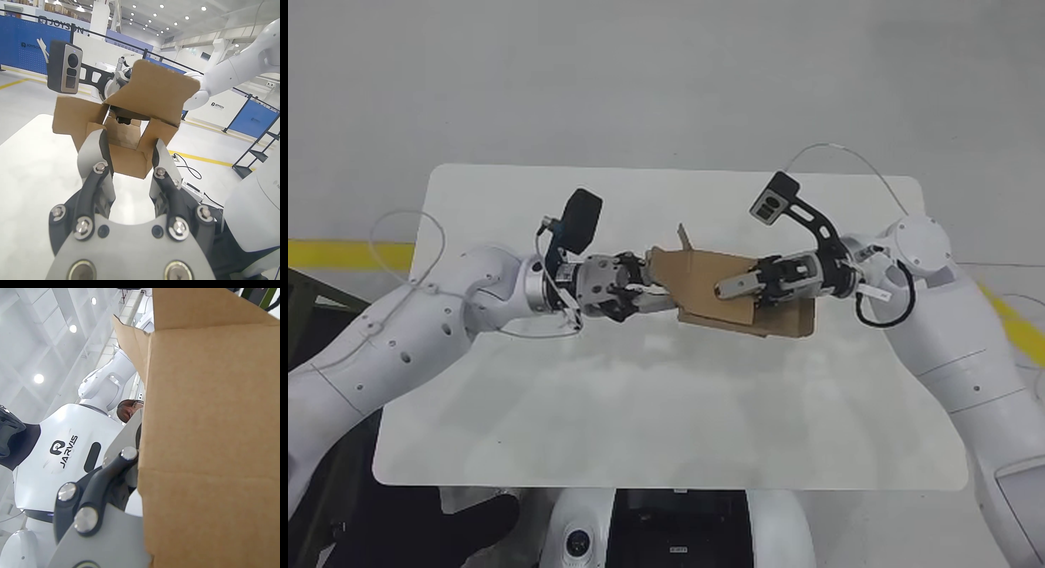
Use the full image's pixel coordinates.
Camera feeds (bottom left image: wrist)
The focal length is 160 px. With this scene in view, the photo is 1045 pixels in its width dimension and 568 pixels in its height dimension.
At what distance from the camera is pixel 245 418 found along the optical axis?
0.201 feet

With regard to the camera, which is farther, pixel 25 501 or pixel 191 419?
pixel 25 501

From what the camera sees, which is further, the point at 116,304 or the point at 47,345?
the point at 116,304

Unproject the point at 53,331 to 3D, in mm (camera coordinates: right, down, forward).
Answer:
(-2427, -2669, 4236)

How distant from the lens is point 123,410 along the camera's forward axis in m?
1.105

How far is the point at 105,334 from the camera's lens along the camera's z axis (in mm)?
5854

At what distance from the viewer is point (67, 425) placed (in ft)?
1.320

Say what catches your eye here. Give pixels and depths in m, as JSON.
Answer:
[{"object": "brown panel", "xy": [242, 439], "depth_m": 0.059}]

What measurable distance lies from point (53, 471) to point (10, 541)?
189mm

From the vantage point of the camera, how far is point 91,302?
495.1cm

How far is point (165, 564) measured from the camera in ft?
0.166

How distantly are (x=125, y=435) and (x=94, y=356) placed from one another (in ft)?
20.792

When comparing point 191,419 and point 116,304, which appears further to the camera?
point 116,304

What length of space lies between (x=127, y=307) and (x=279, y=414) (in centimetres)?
765.4

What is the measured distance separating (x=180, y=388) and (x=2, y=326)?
4.966 m

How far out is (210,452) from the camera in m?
0.060

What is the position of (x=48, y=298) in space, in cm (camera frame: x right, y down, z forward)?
(-242.2, -337.4, 382.8)

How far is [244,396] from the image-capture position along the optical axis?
0.064 meters
